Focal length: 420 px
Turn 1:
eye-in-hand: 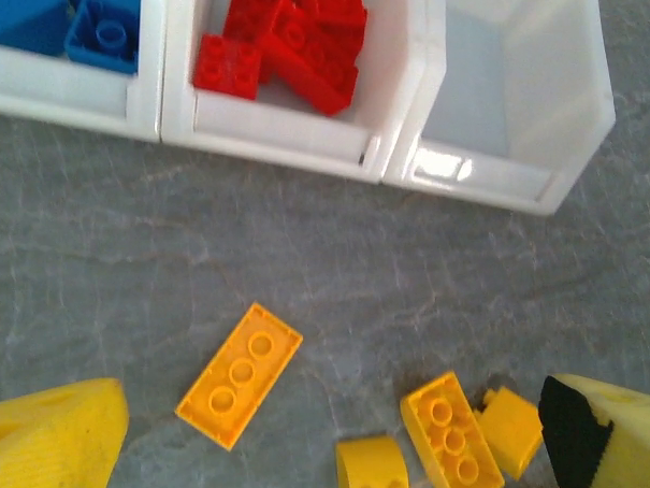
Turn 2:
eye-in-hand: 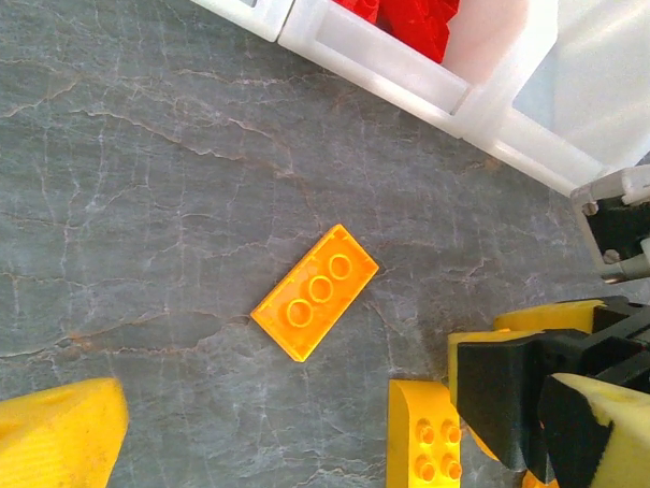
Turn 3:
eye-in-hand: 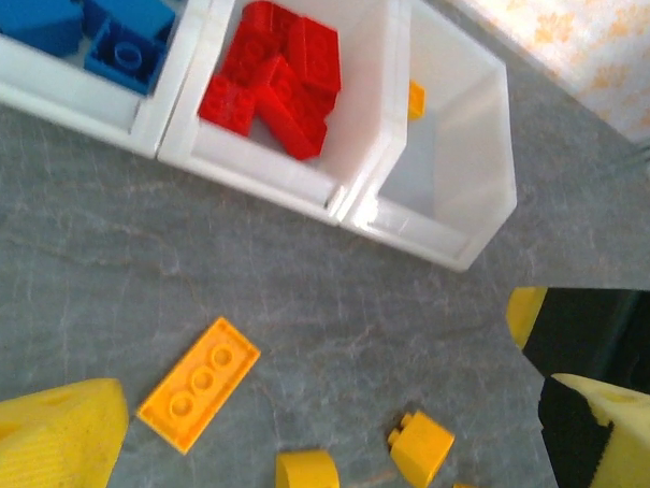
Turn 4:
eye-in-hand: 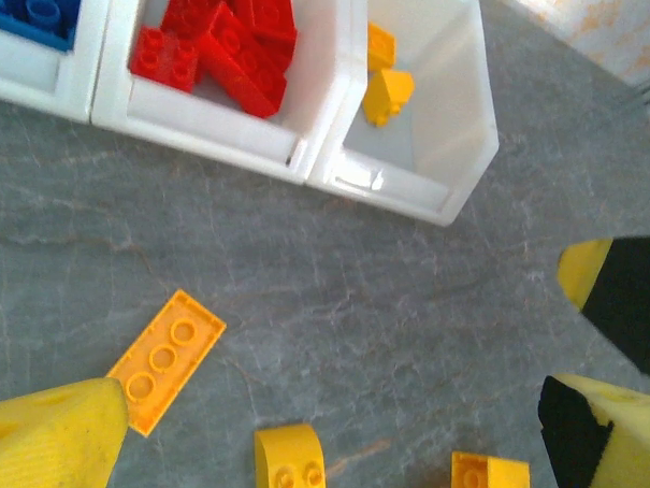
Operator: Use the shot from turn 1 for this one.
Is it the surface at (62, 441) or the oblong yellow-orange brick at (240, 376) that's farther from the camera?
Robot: The oblong yellow-orange brick at (240, 376).
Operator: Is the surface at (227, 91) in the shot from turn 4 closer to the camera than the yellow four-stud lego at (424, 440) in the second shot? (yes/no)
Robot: No.
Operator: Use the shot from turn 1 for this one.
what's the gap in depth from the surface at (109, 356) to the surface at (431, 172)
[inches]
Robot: 1.5 in.
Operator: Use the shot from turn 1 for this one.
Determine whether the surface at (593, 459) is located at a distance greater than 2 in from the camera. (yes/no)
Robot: Yes.
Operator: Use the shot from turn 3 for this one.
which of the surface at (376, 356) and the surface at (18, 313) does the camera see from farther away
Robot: The surface at (376, 356).
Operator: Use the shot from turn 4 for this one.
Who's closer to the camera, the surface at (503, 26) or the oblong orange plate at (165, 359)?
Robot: The oblong orange plate at (165, 359).
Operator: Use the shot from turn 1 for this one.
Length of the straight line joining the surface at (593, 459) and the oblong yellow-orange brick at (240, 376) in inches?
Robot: 6.5 in.
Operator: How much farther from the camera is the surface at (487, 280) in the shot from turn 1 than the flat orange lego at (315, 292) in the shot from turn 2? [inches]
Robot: 2.9 in.
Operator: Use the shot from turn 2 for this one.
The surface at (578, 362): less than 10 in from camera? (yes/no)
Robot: Yes.
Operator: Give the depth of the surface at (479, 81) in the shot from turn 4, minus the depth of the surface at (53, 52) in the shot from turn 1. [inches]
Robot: 3.3 in.
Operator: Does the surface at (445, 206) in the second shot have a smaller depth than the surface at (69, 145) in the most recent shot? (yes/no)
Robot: No.
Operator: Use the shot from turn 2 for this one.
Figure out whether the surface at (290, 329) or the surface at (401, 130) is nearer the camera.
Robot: The surface at (290, 329).
